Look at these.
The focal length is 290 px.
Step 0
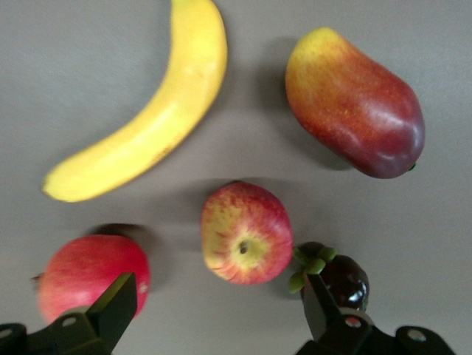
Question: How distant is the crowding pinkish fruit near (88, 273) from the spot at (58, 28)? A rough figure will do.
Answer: Around 17 centimeters

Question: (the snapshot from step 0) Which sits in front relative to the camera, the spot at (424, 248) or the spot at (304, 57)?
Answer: The spot at (304, 57)

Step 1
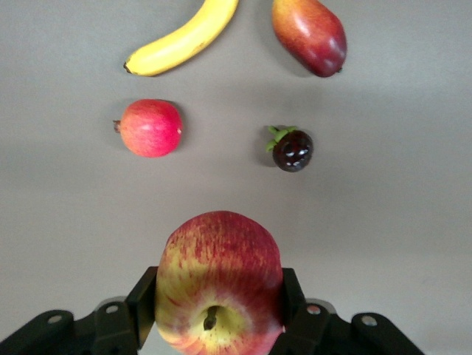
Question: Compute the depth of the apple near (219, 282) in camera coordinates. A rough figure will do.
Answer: Around 13 centimeters

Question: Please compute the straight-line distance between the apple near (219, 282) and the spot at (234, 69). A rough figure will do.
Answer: Around 34 centimeters

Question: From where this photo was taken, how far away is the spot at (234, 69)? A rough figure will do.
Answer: Around 40 centimeters

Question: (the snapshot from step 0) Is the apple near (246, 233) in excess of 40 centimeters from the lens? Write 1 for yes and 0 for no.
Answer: 0

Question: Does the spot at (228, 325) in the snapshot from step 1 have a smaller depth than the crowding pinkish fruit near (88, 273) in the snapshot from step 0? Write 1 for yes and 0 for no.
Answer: 1

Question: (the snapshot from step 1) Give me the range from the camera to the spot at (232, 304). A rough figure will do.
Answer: Around 13 centimeters

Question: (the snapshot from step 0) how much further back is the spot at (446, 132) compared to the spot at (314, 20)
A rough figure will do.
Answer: Around 3 centimeters

